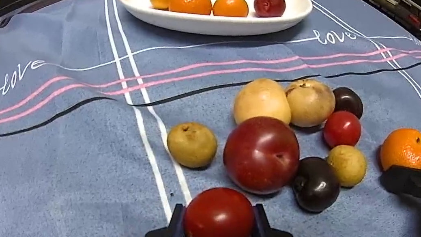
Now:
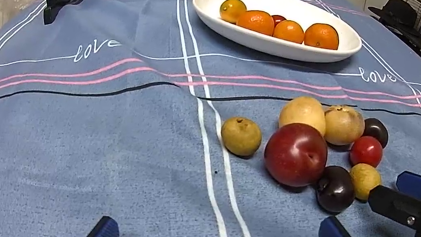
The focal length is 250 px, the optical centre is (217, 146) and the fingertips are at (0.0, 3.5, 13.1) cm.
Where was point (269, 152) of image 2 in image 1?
[229, 159]
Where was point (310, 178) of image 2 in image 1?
[283, 181]
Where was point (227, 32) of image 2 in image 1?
[160, 20]
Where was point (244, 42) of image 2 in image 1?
[180, 27]
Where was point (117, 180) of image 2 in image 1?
[65, 231]
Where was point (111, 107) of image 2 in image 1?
[44, 140]
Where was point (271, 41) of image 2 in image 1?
[210, 20]
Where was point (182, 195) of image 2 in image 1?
out of view
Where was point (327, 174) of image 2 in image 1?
[302, 170]
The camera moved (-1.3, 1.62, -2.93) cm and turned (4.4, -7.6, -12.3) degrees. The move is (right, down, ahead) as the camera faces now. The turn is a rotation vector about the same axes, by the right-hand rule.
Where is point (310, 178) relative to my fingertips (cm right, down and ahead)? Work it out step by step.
In image 1: (283, 181)
Lens distortion: small
Corrected for the turn = (283, 181) rotated by (-4.4, 7.6, 12.3) degrees = (309, 221)
Shift in y = 221 - 178 = 43 px
Pixels from centre = 221 - 146 = 75 px
Depth = (focal length · move down - pixels from centre · move ahead) / shift = (250 · 1.62 - 75 · (-2.93)) / 43 = (405 - (-219.75)) / 43 = 624.75 / 43 = 14.5 cm
Right of the camera ≈ 5.7 cm
Down from the camera ≈ 2.0 cm
From the fingertips = (right, down, depth) - fingertips = (5.7, 2.0, 14.5) - (0.0, 3.5, 13.1) = (5.7, -1.5, 1.4) cm
If I closed now, would that point be between the fingertips? no
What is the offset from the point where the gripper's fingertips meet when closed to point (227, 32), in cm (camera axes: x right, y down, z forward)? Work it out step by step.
In image 1: (160, 20)
Lens distortion: too large to triangulate
Estimated depth ≈ 25.5 cm
Right of the camera ≈ 1.1 cm
Down from the camera ≈ -12.6 cm
From the fingertips = (right, down, depth) - fingertips = (1.1, -12.6, 25.5) - (0.0, 3.5, 13.1) = (1.1, -16.1, 12.4) cm
If I closed now, would that point be between the fingertips? no
